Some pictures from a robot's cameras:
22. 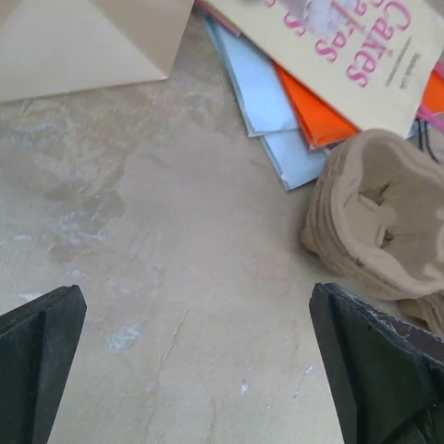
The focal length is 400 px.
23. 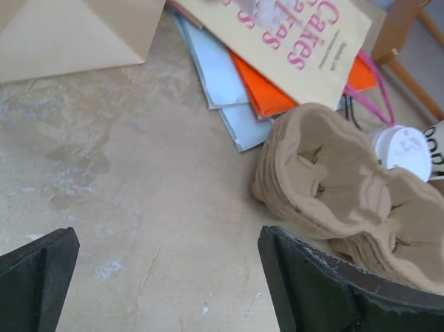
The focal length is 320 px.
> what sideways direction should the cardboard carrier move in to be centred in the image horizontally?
left
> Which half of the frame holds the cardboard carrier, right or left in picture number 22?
right
